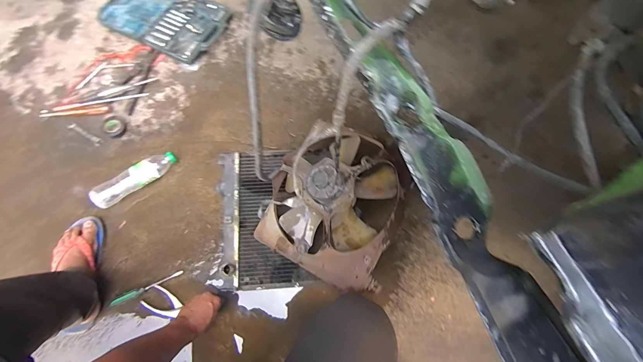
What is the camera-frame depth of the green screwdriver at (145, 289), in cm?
75.6
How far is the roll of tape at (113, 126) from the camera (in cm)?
88.2
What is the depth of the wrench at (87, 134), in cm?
89.3
